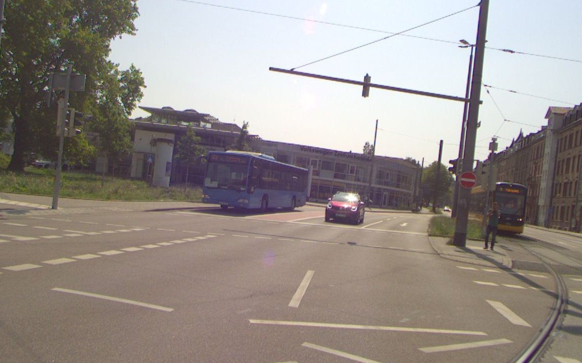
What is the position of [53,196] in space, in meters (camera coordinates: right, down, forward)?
(-9.10, 0.58, 18.38)

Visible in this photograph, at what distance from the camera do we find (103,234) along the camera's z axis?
10.7m

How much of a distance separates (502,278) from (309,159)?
6115 cm

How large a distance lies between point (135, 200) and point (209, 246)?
12.6 metres

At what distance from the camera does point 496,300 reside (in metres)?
8.54

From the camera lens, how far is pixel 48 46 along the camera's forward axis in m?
34.9

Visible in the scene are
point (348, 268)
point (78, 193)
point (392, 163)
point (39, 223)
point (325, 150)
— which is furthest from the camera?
point (392, 163)

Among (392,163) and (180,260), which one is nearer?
(180,260)

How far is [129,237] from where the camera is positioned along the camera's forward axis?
10.8 m

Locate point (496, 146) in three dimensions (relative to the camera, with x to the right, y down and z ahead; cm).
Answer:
(990, -164, 2419)

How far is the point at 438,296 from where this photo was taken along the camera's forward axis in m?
7.97

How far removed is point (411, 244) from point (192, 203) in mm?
13280

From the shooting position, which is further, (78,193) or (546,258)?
(78,193)

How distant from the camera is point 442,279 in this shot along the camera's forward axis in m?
9.92

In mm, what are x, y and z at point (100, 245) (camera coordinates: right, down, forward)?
(-3580, 1157, 9046)

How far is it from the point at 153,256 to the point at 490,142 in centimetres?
2028

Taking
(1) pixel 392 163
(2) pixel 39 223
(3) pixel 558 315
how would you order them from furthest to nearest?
(1) pixel 392 163 > (2) pixel 39 223 > (3) pixel 558 315

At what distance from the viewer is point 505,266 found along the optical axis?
13.6m

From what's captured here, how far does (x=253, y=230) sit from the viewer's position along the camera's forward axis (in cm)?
1630

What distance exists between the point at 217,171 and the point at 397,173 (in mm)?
58966

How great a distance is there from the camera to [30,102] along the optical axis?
110 ft

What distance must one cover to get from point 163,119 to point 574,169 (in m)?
57.8

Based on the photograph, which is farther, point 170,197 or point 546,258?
point 170,197
